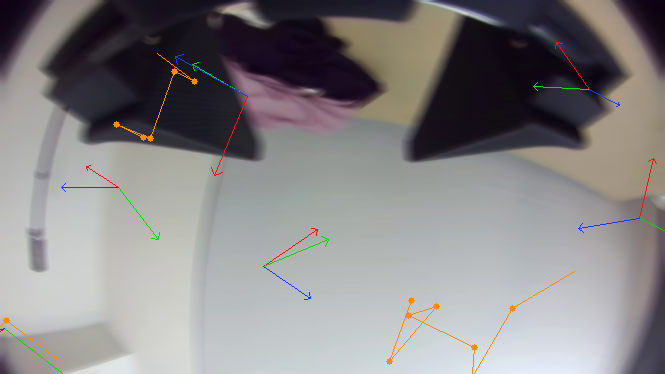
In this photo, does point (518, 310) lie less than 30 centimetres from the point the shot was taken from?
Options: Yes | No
No
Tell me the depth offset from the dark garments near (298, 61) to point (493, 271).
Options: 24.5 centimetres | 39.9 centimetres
24.5 centimetres
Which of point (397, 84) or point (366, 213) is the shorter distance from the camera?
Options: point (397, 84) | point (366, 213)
point (397, 84)
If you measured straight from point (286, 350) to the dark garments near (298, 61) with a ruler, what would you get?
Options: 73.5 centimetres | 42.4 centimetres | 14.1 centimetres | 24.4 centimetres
73.5 centimetres
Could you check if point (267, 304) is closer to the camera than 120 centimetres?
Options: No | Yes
Yes
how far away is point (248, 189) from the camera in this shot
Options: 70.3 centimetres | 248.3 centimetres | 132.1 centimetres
70.3 centimetres
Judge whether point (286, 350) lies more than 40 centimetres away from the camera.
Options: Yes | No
Yes
